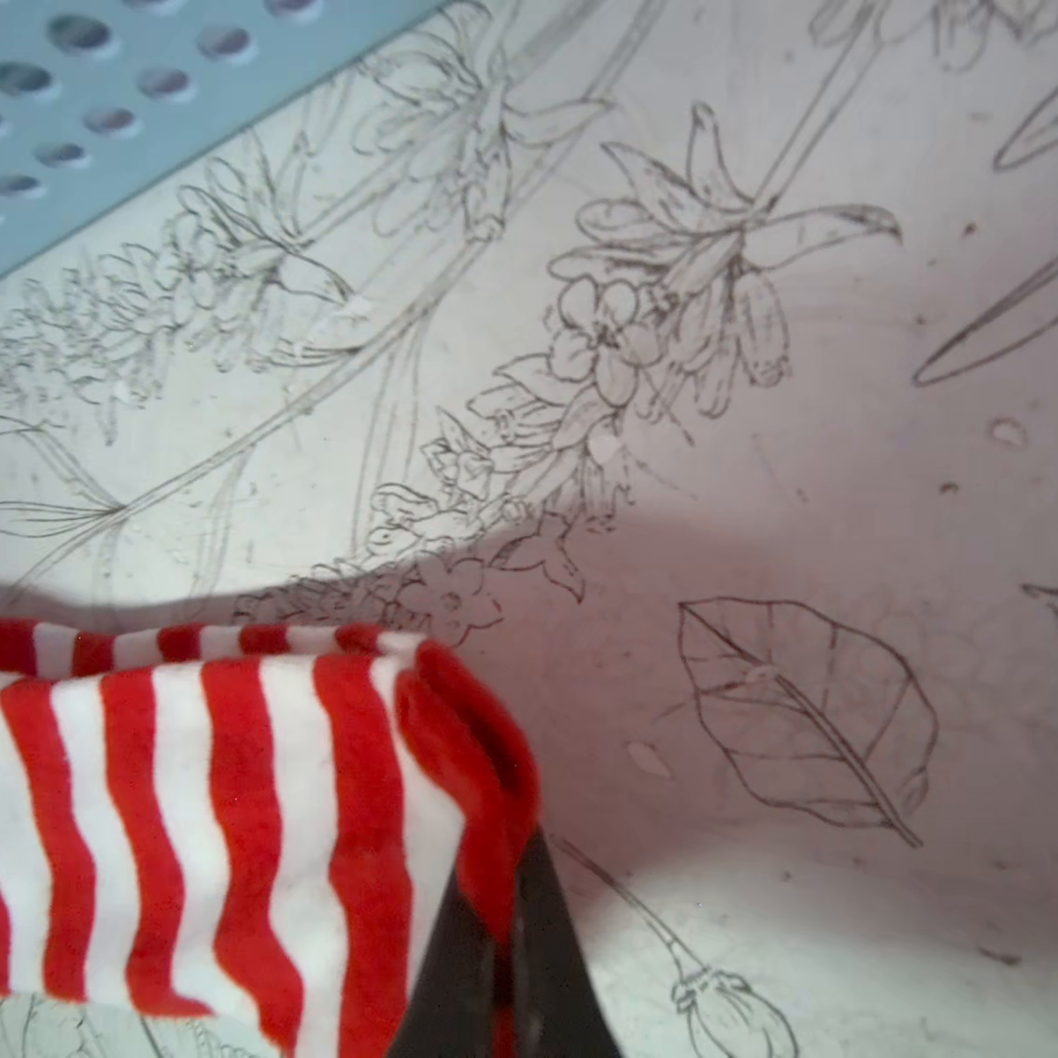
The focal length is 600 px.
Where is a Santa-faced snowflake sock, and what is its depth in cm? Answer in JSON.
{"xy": [175, 821], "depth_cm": 14.0}
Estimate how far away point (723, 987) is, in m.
0.11
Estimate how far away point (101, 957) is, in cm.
15.4
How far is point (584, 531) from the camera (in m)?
0.11
